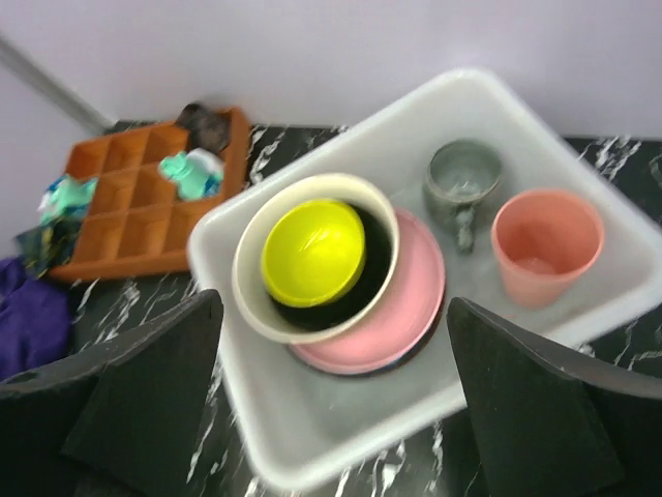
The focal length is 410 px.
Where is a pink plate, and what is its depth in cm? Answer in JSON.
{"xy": [398, 321], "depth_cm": 42.6}
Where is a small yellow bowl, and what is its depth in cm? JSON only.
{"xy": [313, 253], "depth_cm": 44.9}
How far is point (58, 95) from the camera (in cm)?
74.6
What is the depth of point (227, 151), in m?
0.62
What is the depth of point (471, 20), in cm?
41.2
